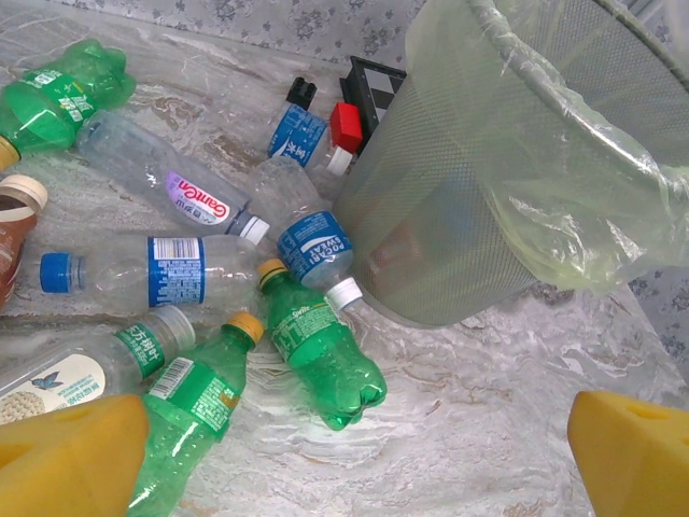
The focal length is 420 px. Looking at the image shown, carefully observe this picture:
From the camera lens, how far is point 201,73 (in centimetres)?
51.9

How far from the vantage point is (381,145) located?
1.212 feet

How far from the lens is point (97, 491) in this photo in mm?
77

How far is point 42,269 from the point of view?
300 mm

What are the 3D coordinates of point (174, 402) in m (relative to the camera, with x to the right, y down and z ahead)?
(-0.115, 0.094, 0.277)

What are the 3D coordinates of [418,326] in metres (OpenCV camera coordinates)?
(0.075, 0.074, 0.460)

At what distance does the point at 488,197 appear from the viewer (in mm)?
284

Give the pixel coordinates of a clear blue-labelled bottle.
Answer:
(312, 241)

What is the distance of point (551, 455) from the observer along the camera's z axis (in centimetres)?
45.8

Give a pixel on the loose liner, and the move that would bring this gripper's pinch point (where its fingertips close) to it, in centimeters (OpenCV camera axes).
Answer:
(560, 205), offset (12.6, -6.8, 16.1)

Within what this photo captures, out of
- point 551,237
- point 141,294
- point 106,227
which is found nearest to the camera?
point 551,237

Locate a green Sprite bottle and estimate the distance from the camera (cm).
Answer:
(322, 345), 34.4 cm

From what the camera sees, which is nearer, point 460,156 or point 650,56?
point 460,156

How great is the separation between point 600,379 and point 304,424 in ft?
1.36

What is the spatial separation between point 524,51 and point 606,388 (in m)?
0.49

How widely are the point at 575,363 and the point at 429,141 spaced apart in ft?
1.32

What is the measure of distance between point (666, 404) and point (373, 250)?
1.658ft

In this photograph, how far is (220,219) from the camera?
14.70 inches

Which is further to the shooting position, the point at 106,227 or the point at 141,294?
the point at 106,227

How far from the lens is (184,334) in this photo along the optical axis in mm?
323
